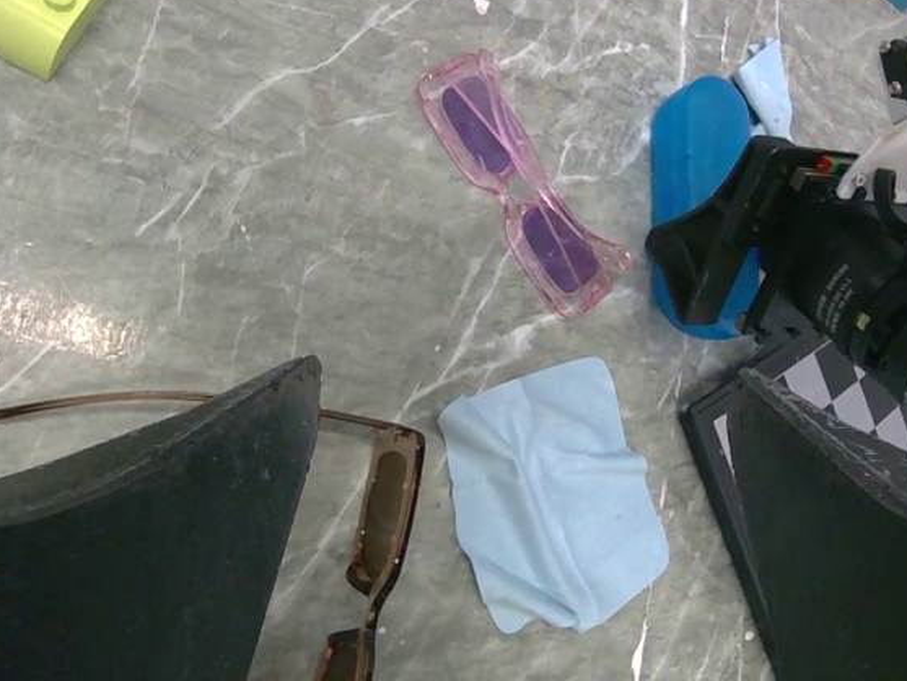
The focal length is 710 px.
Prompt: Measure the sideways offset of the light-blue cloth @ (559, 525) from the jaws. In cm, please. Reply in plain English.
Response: The TCP must translate sideways to align with the light-blue cloth @ (559, 525), by 1.0 cm to the right.

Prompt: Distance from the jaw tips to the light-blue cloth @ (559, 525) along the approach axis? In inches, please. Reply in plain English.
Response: The light-blue cloth @ (559, 525) lies ahead of the gripper tips, along the gripper axis, by 2.1 in.

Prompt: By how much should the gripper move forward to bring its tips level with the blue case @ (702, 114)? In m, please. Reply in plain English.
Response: The remaining forward travel before the fingers are even with the blue case @ (702, 114) is 0.267 m.

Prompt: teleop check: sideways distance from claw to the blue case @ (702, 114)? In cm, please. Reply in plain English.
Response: Compared with the fingertips, the blue case @ (702, 114) sits off to the side by 9.4 cm to the right.

